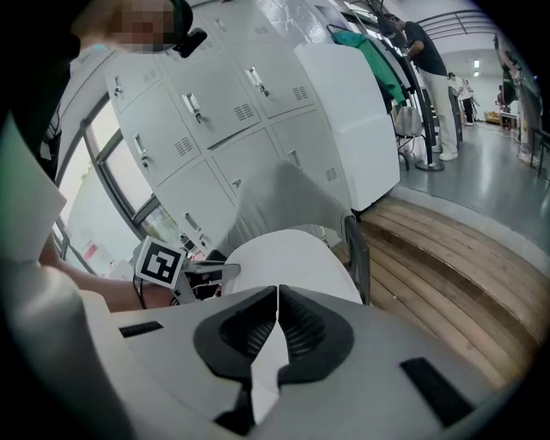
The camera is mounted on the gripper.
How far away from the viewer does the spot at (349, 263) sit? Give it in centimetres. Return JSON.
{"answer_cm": 39.3}
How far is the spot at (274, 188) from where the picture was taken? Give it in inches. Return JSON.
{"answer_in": 19.1}
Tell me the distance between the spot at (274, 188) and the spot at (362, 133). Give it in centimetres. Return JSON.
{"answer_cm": 58.5}
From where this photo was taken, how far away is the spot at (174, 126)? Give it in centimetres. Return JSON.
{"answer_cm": 38.3}
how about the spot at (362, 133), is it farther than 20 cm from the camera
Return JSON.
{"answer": true}
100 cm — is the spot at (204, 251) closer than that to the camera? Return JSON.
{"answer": true}
